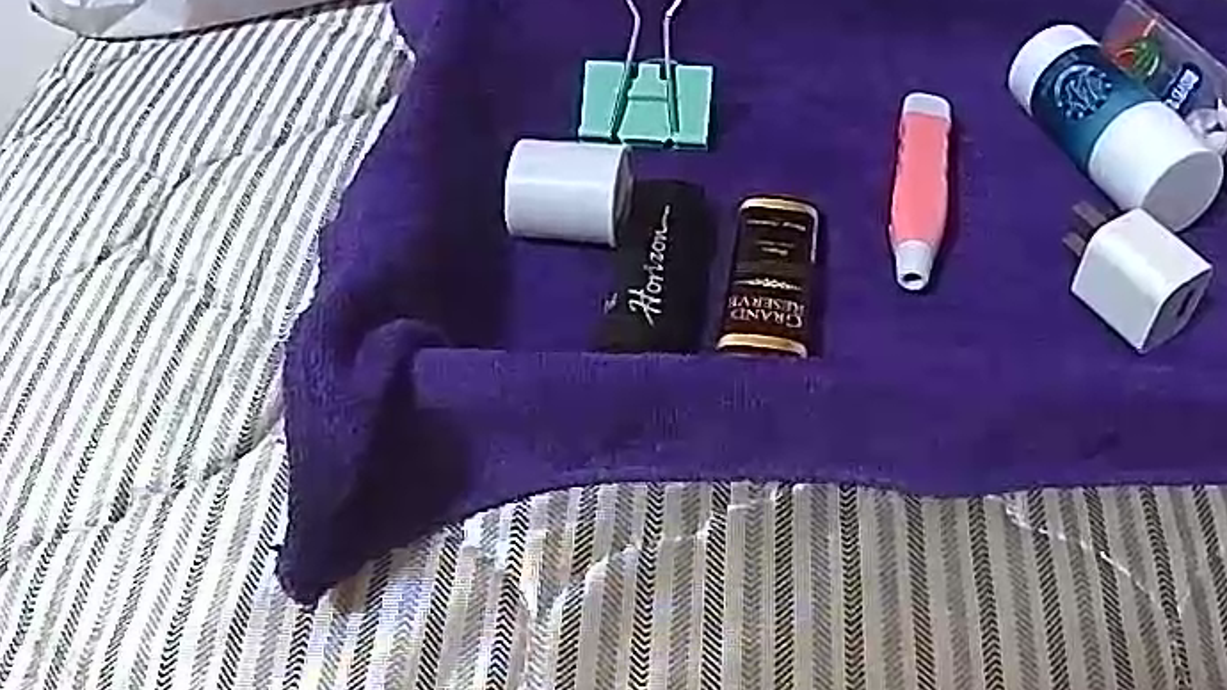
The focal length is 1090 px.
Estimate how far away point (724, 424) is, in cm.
24.7
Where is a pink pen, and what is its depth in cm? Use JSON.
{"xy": [922, 185], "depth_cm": 31.1}
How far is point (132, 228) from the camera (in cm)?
32.0
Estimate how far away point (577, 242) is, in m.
0.304
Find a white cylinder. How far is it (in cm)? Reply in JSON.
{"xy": [562, 185], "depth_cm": 28.5}
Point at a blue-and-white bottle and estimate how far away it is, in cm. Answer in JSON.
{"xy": [1106, 118], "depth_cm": 31.0}
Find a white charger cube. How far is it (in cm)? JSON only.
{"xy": [1140, 278], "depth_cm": 27.6}
